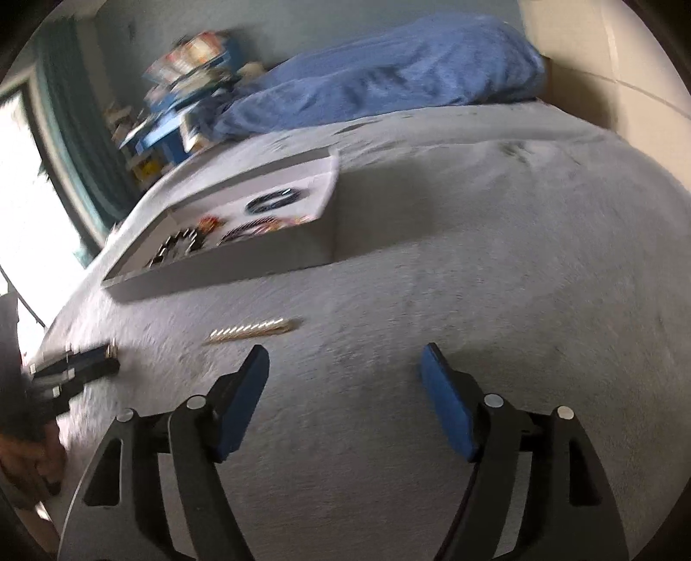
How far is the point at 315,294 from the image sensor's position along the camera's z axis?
170 millimetres

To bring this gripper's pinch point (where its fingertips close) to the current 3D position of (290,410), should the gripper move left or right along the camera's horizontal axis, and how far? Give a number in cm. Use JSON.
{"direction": "left", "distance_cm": 2.6}

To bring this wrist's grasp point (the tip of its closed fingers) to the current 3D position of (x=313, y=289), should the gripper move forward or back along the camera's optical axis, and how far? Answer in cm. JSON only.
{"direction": "forward", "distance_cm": 4.5}

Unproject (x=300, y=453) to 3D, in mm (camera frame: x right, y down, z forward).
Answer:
(-18, 75, 99)

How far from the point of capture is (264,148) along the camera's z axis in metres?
0.607

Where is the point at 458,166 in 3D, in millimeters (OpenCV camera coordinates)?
(133, -133, 262)

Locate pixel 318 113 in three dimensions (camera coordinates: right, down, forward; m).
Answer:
(-0.080, -0.578, 0.770)

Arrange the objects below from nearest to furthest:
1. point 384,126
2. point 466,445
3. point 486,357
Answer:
point 466,445 → point 486,357 → point 384,126

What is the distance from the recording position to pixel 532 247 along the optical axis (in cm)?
14.6

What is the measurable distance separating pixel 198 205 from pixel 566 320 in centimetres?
44.4

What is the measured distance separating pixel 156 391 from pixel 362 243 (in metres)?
0.188

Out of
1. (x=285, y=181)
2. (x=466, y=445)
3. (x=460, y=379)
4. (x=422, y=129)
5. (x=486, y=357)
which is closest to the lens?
(x=466, y=445)

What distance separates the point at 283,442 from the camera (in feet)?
0.343

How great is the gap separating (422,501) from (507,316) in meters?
0.099

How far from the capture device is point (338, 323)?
0.148 metres

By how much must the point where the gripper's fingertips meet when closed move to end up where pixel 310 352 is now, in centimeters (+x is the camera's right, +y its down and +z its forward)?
(-1.8, 0.1, 1.0)

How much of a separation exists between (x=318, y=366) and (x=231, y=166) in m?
0.597

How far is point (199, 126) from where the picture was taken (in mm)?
822

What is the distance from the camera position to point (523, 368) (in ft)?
0.321

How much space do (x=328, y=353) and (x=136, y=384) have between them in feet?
0.519

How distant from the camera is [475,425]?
6.2 centimetres

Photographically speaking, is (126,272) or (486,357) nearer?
(486,357)

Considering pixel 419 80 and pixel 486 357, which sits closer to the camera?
pixel 486 357

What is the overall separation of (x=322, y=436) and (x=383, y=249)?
0.128 meters

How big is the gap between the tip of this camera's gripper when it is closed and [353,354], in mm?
5

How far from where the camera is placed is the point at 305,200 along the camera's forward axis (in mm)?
277

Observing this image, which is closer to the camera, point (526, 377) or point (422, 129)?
point (526, 377)
